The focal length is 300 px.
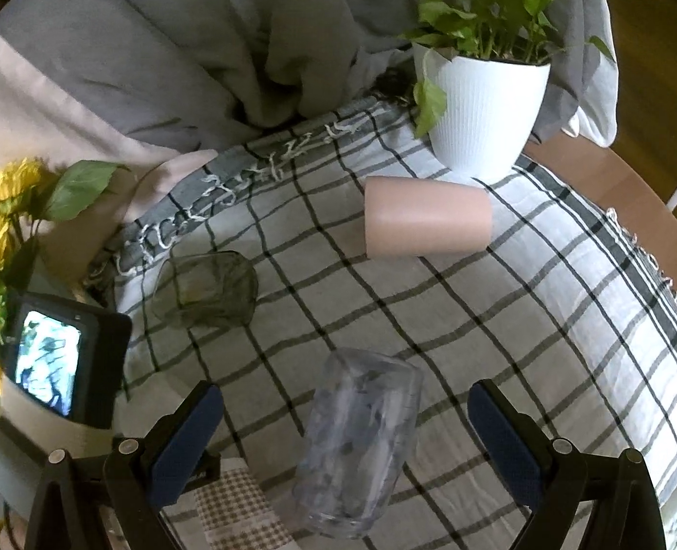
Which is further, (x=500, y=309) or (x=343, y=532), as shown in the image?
(x=500, y=309)

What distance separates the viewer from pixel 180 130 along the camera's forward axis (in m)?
0.348

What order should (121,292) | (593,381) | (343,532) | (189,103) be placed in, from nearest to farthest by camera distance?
(343,532), (593,381), (189,103), (121,292)

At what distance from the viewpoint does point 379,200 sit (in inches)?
8.88

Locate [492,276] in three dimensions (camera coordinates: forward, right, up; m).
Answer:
(0.247, 0.140, 0.001)

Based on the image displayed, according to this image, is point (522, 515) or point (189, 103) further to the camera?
point (189, 103)

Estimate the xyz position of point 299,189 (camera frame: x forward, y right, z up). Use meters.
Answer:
(0.346, -0.046, 0.102)

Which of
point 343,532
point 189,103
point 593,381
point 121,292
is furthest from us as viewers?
point 121,292

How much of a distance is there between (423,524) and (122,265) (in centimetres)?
45.8

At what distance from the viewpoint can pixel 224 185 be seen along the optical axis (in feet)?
1.156

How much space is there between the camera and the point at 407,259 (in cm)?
27.4

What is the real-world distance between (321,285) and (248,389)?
0.117 metres

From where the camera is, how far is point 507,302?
232 mm

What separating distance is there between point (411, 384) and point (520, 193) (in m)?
0.253

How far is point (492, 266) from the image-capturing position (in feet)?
0.826

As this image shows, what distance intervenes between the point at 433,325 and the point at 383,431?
0.110 m

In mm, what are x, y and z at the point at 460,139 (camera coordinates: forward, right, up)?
(269, 124, 142)

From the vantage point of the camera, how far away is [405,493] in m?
0.177

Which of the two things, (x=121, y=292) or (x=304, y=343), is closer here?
(x=304, y=343)

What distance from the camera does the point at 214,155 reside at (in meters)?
0.366

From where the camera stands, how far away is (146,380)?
0.267 meters

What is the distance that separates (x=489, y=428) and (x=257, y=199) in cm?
33.9

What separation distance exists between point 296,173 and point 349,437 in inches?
12.18
